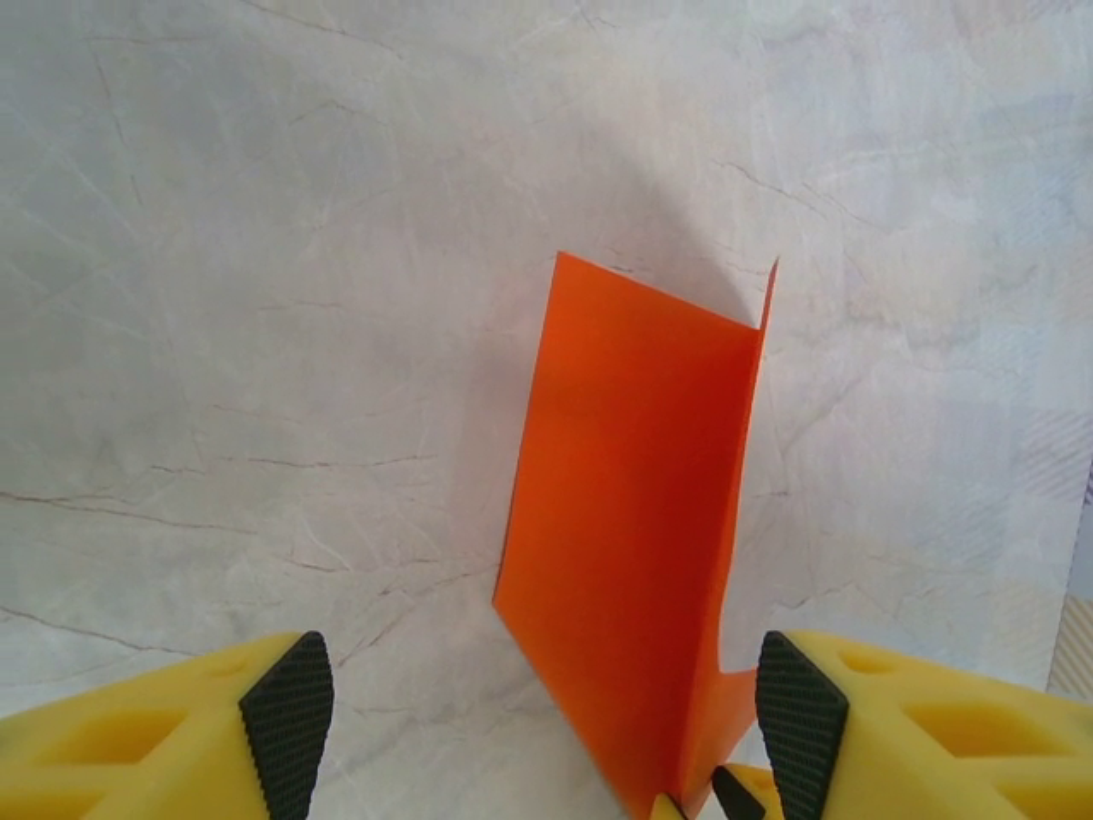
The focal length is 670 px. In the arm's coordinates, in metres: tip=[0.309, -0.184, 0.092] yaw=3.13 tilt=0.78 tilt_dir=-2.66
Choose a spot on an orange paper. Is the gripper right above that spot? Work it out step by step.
Orange paper: at (617, 562)
Where the gripper would land: (323, 544)
Gap right in the image ≈ 0.092 m
Gap up in the image ≈ -0.025 m
Image right, in the arm's axes = (cos(yaw), sin(yaw)) = (cos(3.13), sin(3.13)) = (-1.000, 0.012)
Image up, in the arm's axes = (-sin(yaw), cos(yaw)) = (-0.012, -1.000)
Move = gap right × image right + gap up × image up = 0.092 × (-1.000, 0.012) + (-0.025) × (-0.012, -1.000) = (-0.092, 0.026) m
New position = tip + move = (0.309, -0.184) + (-0.092, 0.026) = (0.217, -0.158) m
Length of the move = √((-0.092)² + 0.026²) = 0.096 m
Lined up (within 0.02 m)? 0.096 ≥ 0.02, so no
